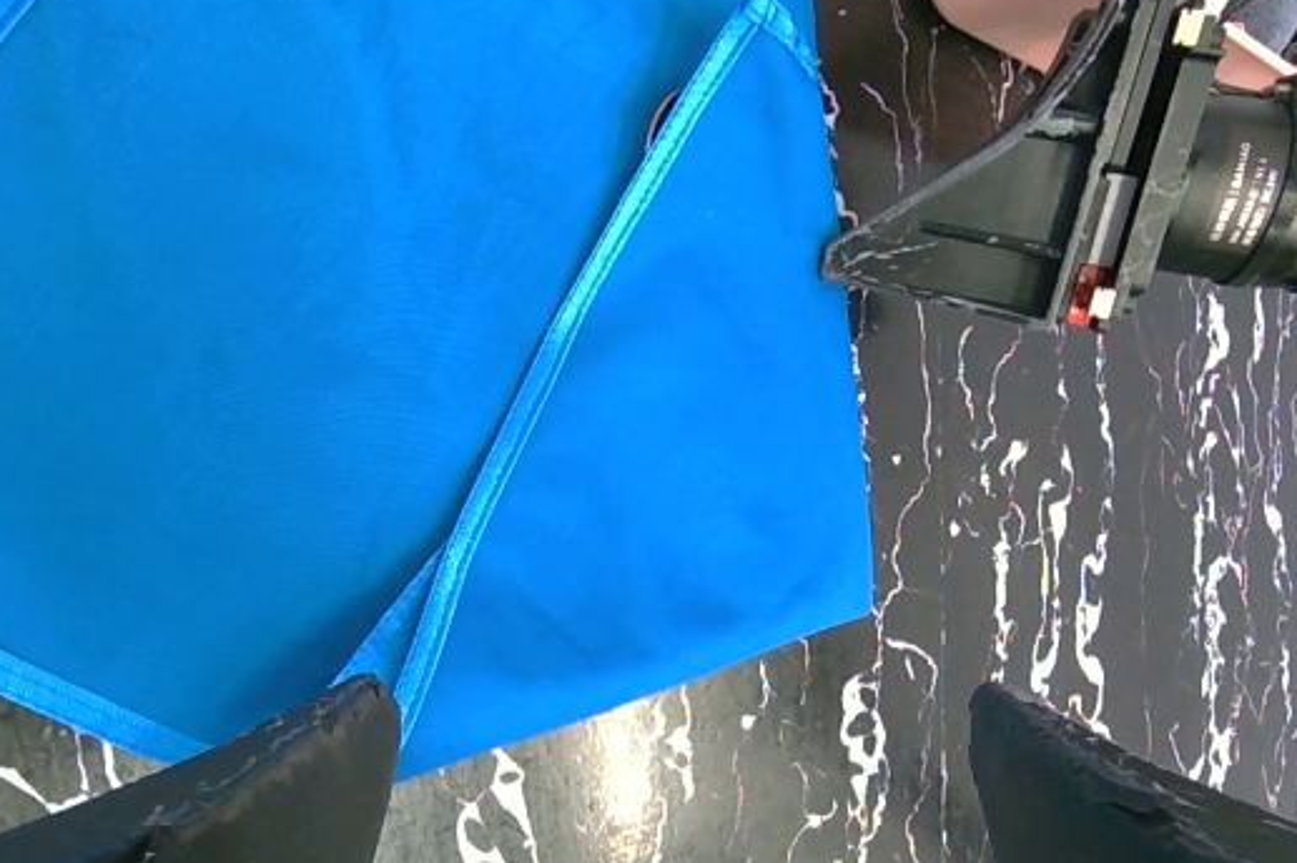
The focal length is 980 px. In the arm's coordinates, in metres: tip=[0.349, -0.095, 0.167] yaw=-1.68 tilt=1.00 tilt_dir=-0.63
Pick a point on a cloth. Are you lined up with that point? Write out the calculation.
Cloth: pixel (327, 357)
Spot straight below the gripper: (352, 618)
Offset right in the image ≈ -0.008 m
Offset up in the image ≈ 0.071 m
Image right, in the arm's axes = (cos(yaw), sin(yaw)) = (cos(-1.68), sin(-1.68)) = (-0.109, -0.994)
Image up, in the arm's axes = (-sin(yaw), cos(yaw)) = (0.994, -0.109)
Move = offset right · image right + offset up · image up = -0.008 · (-0.109, -0.994) + 0.071 · (0.994, -0.109) = (0.071, 0.000) m
Goal = tip + move = (0.349, -0.095) + (0.071, 0.000) = (0.420, -0.095) m
Distance to move = √(0.071² + 0.000²) = 0.071 m
Lined up (within 0.02 m)? 0.071 ≥ 0.02, so no
